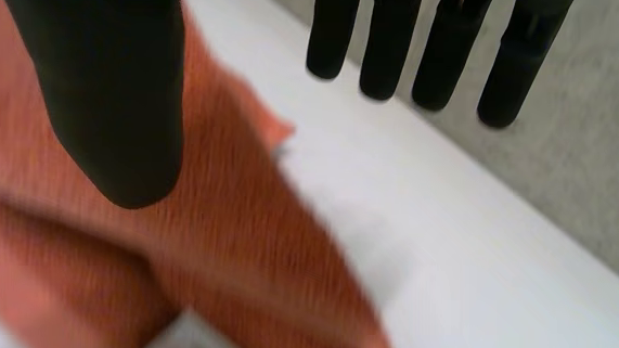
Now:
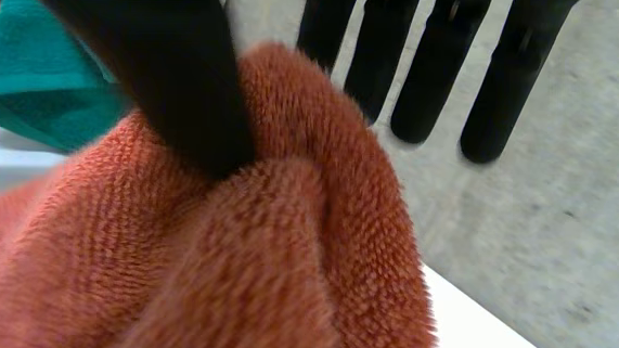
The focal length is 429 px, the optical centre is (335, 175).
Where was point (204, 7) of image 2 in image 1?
on the gripper
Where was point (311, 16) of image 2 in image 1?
moved
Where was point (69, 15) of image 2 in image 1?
on the gripper
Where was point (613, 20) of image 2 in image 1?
out of view
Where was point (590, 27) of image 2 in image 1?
out of view
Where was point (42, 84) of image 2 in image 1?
out of view
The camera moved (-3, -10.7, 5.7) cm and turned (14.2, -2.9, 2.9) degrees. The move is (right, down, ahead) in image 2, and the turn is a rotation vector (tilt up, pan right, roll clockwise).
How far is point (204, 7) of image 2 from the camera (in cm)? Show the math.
Same point in image 1: it moves with the camera, so can't triangulate
Depth by eye ≈ 6.0 cm
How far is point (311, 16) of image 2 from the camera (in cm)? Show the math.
Same point in image 1: it moved, so can't triangulate
Depth by eye ≈ 13.7 cm
